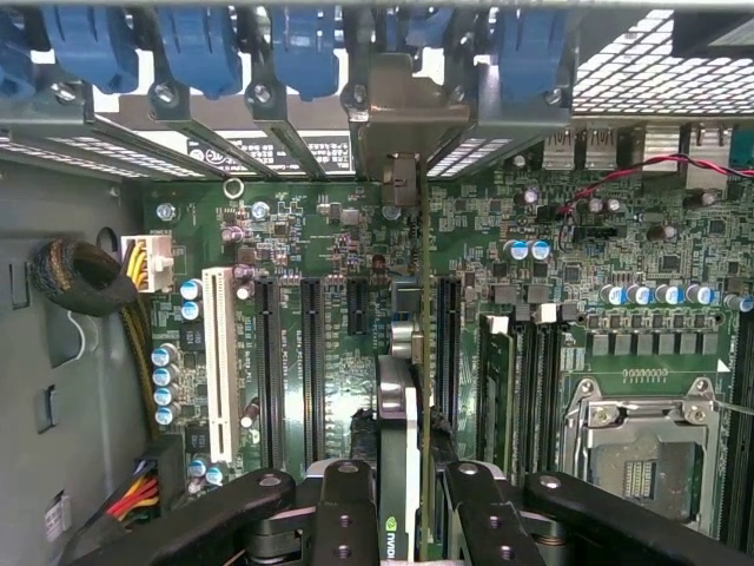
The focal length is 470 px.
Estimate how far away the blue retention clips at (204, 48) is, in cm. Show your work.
Physical size ≈ 1.2 cm
Endpoints: (167, 57), (235, 42)
Size in the image = √((235 - 167)² + (57 - 42)²) = 70 px
Distance = focal length × physical size / size in the image = 470 × 1.2 / 70 = 8.1 cm
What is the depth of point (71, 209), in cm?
16.5
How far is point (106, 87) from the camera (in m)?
0.090
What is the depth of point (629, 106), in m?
0.160
